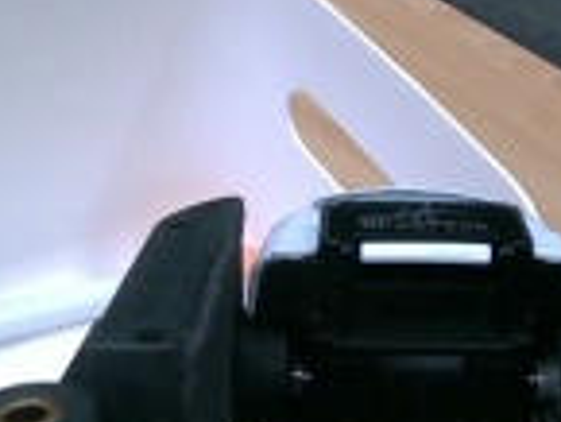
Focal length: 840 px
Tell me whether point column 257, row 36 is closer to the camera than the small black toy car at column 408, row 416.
Nope.

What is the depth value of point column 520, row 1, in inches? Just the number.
67.9

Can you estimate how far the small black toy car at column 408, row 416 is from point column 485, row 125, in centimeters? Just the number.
38.8

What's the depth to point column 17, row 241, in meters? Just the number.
0.338

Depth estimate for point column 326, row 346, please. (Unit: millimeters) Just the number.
88

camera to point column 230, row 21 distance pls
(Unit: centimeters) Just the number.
29.8

